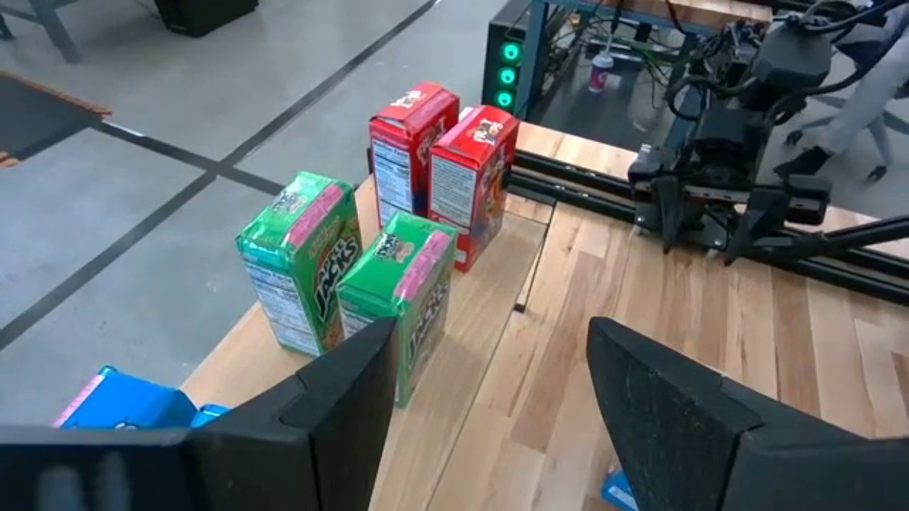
How far is the red box seen at (418, 118) laterally from where the fingertips are?
Options: 4 cm left | 4 cm right
4 cm left
How far is the green cereal box seen at (298, 243) laterally from where the fingertips are?
Options: 10 cm left | 10 cm right
10 cm left
Tell me the sideways distance I'd have to cover to line up with the blue box seen at (121, 402).
Options: 15 cm right | 15 cm left
15 cm left
in my own camera frame should I move up or down so I'm pointing straight at the red box seen at (418, 118)
Options: up | down
up
